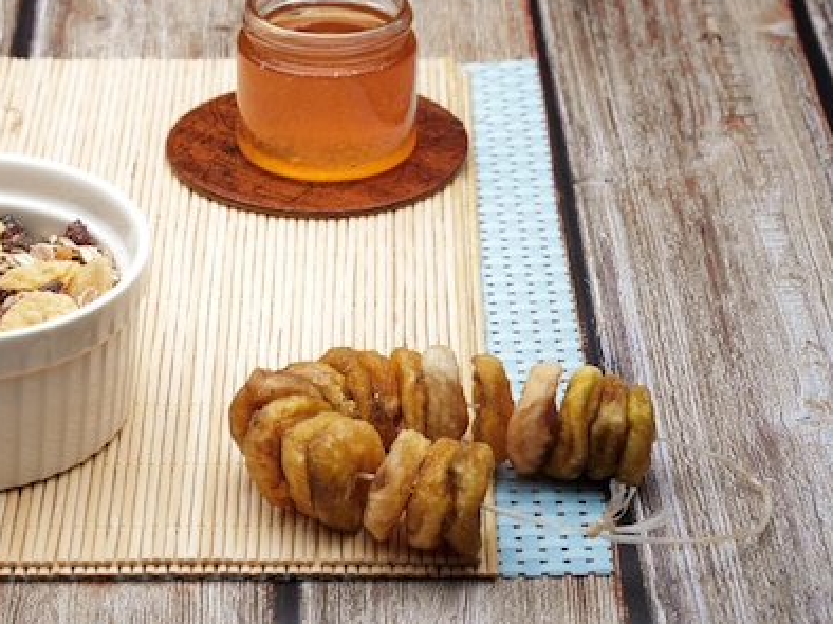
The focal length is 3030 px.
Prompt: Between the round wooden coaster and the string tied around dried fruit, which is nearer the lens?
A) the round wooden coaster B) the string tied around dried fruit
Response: B

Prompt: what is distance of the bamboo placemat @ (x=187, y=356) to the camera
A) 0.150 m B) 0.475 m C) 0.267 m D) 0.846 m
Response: D

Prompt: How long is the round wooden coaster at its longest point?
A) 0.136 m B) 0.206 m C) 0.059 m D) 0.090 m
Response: D

